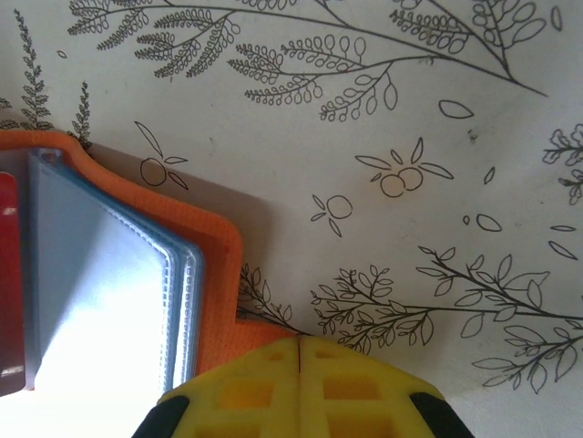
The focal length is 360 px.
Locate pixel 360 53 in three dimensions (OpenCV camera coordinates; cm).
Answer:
(1.3, -3.3, 7.1)

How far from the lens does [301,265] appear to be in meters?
0.089

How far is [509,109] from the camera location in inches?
2.56

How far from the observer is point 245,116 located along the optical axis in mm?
83

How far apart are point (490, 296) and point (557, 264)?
1.4 centimetres

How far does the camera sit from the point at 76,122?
102mm

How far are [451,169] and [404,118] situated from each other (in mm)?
14

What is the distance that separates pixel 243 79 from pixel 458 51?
45 millimetres

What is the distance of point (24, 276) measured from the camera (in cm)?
10.6

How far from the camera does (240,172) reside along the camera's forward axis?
0.088 m

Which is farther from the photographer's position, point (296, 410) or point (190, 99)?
point (190, 99)

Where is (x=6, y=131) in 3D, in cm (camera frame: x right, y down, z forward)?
(-8.1, -2.5, 10.0)

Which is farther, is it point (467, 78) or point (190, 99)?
point (190, 99)

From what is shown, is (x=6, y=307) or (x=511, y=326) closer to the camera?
(x=511, y=326)

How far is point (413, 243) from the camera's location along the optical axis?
78 millimetres

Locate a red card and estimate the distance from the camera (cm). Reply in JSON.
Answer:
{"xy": [7, 274], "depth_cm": 10.2}

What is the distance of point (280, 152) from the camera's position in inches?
3.26
